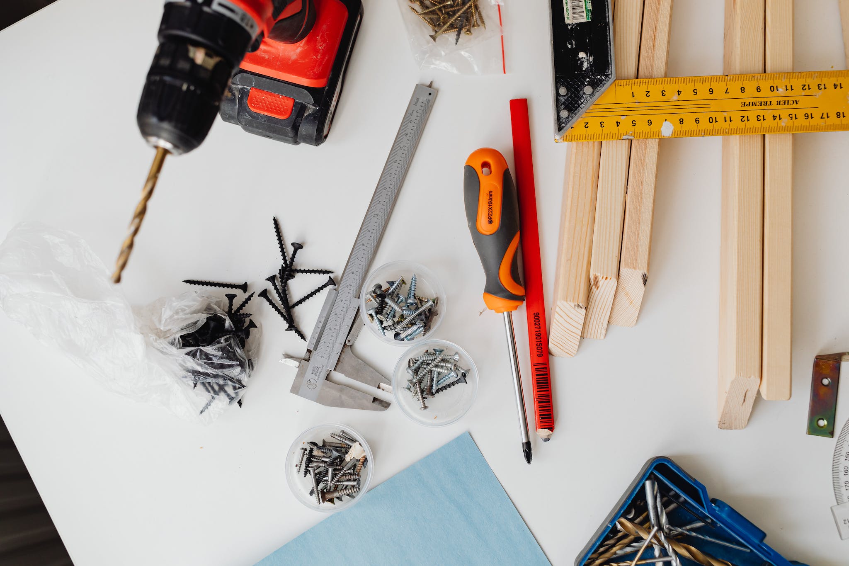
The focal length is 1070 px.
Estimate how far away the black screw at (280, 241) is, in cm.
74.5
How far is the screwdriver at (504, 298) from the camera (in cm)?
71.2
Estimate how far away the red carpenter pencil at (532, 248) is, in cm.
73.2
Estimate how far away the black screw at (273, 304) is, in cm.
74.6
